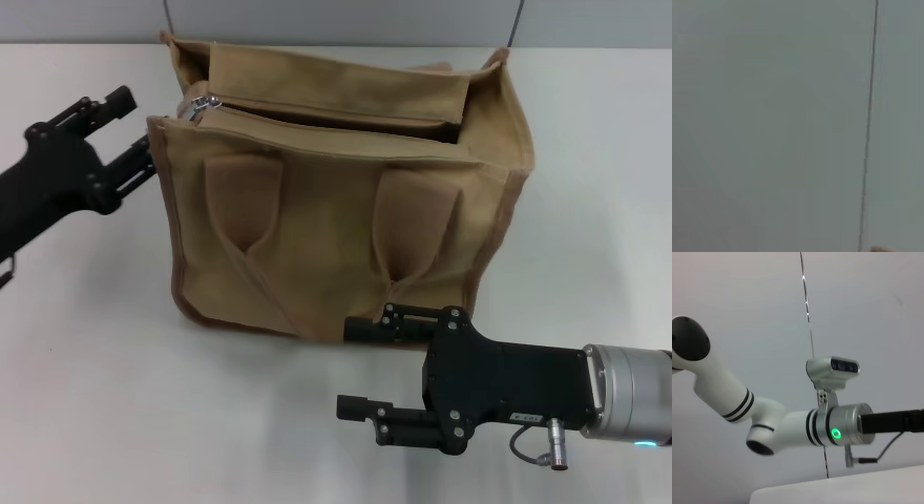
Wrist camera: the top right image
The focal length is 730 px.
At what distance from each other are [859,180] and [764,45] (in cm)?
15.3

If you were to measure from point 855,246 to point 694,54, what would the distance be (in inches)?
8.95

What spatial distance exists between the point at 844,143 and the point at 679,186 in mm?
164

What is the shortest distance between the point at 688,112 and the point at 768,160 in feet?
0.265

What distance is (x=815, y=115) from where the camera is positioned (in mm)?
554

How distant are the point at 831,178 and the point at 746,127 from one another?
10.0cm

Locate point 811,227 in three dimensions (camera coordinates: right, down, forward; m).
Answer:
(0.010, 0.077, 0.558)

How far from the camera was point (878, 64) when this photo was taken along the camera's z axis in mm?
607

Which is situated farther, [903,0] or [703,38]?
[903,0]

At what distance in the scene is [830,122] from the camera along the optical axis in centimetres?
56.6

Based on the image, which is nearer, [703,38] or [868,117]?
[703,38]

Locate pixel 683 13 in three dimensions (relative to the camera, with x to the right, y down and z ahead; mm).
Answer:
(-73, -72, 458)

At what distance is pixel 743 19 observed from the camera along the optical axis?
0.494m

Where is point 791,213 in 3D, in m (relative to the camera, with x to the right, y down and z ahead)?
(-0.005, 0.065, 0.542)

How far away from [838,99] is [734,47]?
116 mm

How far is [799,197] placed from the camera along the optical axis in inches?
21.51

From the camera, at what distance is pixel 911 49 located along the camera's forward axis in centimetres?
64.1

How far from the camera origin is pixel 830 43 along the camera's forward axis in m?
0.561

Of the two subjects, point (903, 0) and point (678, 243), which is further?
point (903, 0)

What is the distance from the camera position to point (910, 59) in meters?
0.640

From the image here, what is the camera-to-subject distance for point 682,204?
46.6cm
